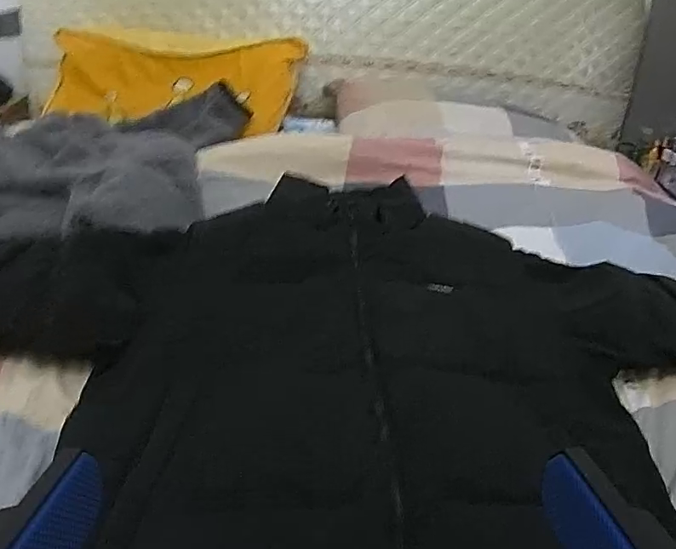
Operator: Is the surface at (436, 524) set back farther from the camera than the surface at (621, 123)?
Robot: No.
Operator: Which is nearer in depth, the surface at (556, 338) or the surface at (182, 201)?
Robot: The surface at (556, 338).
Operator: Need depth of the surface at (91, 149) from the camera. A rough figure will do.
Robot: Around 84cm.
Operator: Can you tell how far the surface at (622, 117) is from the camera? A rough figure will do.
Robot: Around 133cm.
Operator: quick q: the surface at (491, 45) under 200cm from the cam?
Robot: Yes.
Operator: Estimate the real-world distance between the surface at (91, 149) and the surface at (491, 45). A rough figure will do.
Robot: Around 97cm.
